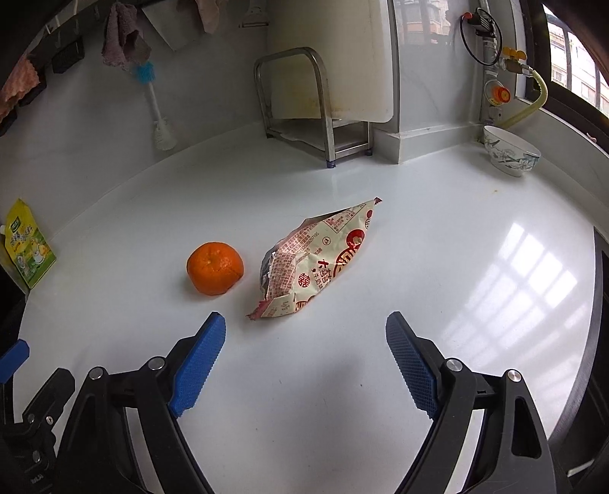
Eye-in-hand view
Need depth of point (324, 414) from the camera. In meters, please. roughly 0.109m
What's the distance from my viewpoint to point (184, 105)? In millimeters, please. roughly 305mm
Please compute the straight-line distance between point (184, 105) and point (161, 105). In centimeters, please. roughly 4.2cm
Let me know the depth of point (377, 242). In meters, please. roughly 0.192m
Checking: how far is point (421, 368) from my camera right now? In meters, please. roughly 0.071m
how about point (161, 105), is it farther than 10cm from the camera yes
